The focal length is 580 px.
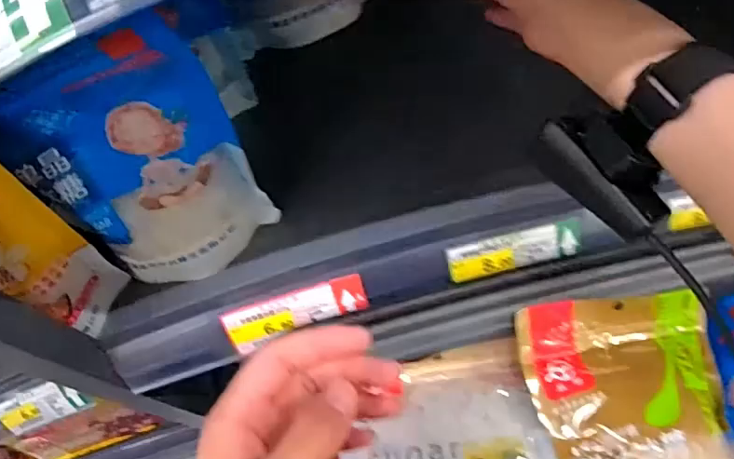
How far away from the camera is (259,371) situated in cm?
22.6

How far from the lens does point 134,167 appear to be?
0.31 meters

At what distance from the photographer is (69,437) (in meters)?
0.62

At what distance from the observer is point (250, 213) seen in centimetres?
38.1

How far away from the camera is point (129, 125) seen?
28.1cm

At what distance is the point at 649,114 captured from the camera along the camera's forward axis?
0.739ft

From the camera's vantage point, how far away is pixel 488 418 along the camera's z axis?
1.198ft

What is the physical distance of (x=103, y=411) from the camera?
59.2 centimetres

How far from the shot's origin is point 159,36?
21.8 centimetres
